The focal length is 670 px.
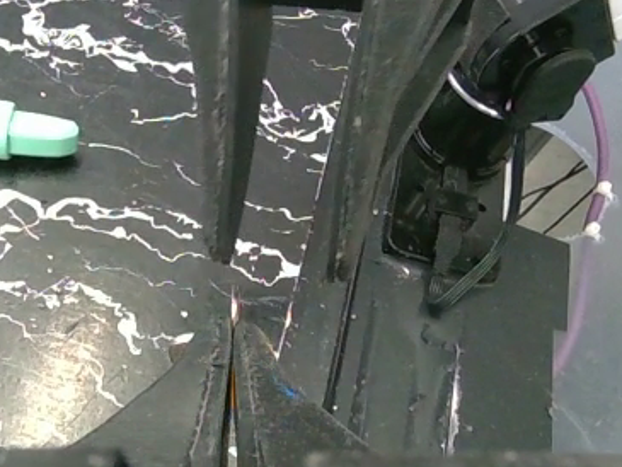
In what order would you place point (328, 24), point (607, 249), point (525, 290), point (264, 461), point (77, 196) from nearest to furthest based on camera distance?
point (264, 461), point (77, 196), point (525, 290), point (607, 249), point (328, 24)

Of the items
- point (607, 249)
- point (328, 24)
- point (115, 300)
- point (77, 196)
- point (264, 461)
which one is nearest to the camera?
point (264, 461)

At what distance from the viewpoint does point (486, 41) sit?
0.337 m

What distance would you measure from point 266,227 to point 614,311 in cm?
21.6

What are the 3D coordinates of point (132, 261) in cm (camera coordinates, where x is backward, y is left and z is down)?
(-35.3, 9.7, 1.5)

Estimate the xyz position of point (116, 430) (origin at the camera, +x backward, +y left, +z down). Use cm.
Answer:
(-8.1, 2.4, 2.5)

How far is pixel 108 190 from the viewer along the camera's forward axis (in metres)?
0.373

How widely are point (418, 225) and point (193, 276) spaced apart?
0.140 metres

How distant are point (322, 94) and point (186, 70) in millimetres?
92

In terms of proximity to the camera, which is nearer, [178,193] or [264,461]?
[264,461]

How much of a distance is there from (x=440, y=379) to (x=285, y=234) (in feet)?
0.384

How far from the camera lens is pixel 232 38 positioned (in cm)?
13.3

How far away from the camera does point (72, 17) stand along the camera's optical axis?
0.434 meters

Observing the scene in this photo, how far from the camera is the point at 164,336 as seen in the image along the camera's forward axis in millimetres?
336

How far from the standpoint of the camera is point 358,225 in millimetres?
142

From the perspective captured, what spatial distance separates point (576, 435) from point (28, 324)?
0.963ft

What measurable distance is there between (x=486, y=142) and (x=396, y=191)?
0.060 m

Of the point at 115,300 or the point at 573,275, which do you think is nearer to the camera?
the point at 115,300

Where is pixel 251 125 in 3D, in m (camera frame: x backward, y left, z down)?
(-0.154, 0.014, -0.025)

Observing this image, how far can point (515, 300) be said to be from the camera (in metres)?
0.404

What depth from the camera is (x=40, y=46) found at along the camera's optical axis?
16.34 inches

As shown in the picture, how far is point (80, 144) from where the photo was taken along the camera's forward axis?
384 millimetres

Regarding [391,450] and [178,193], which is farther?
[178,193]
